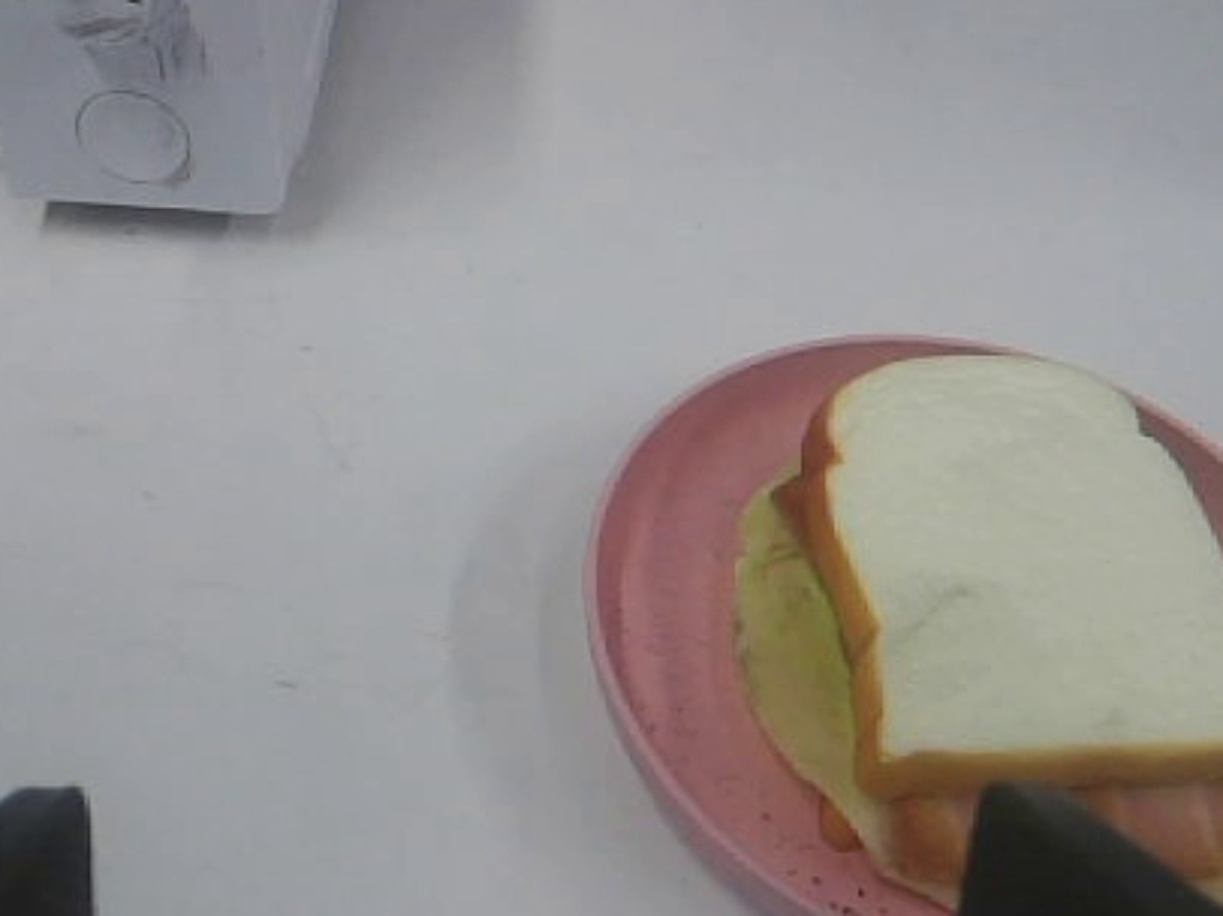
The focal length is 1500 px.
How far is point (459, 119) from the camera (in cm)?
58.0
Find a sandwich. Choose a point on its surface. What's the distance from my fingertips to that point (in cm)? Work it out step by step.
Where the fingertips would meet: pixel (535, 901), depth: about 12.0 cm
Sandwich: pixel (986, 586), depth: about 38.7 cm
Ahead = object depth - fingertip depth = 38.7 - 12.0 = 26.7 cm
Right of the fingertips: about 11.6 cm
Down from the fingertips: about -1.2 cm
Distance = sqrt(ahead^2 + right^2 + down^2) = sqrt(26.7^2 + 11.6^2 + (-1.2)^2) = 29.1 cm
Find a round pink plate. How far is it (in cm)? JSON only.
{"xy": [664, 549], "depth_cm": 44.1}
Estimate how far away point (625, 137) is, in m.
0.58
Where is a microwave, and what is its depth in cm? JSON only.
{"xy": [100, 4], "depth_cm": 43.5}
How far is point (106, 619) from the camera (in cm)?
42.7
